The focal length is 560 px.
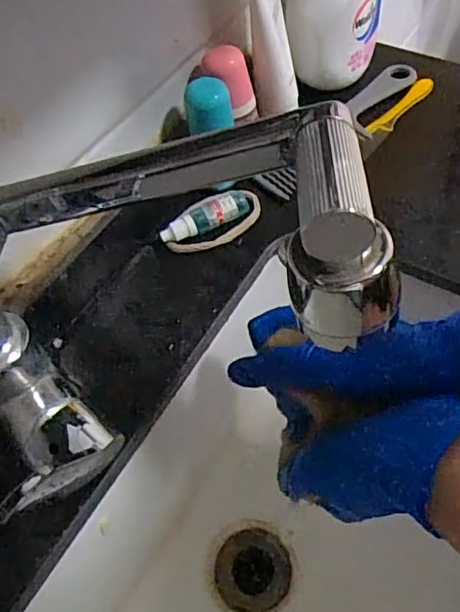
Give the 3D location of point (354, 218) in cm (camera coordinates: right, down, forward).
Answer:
(4.4, -3.1, 19.0)

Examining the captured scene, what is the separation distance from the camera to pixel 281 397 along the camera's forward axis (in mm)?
334

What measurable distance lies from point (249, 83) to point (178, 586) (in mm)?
387

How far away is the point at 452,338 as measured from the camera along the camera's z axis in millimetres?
305

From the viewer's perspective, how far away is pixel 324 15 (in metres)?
0.45

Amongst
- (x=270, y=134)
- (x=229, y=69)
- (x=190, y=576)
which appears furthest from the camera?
(x=190, y=576)

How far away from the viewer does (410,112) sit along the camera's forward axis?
1.653ft

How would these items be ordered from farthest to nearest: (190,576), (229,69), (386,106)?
(386,106) > (190,576) > (229,69)

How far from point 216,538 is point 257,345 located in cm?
19.9

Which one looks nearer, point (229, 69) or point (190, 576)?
point (229, 69)

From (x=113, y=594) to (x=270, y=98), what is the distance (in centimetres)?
40.3

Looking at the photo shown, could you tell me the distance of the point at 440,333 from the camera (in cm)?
30.8

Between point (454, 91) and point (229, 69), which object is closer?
point (229, 69)

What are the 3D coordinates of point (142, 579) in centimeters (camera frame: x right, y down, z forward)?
(-6.3, 20.3, 44.0)

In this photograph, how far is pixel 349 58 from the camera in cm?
48.5

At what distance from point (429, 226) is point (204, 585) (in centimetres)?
36.6

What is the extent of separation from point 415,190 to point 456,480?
0.33 metres

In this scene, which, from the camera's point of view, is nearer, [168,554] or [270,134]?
[270,134]

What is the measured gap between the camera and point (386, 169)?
1.703ft

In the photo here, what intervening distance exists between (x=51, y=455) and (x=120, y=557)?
0.587 feet

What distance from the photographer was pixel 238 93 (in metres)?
0.41

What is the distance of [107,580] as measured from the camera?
1.420 feet

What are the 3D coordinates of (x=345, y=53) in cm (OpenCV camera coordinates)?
(10.4, -22.8, 47.9)
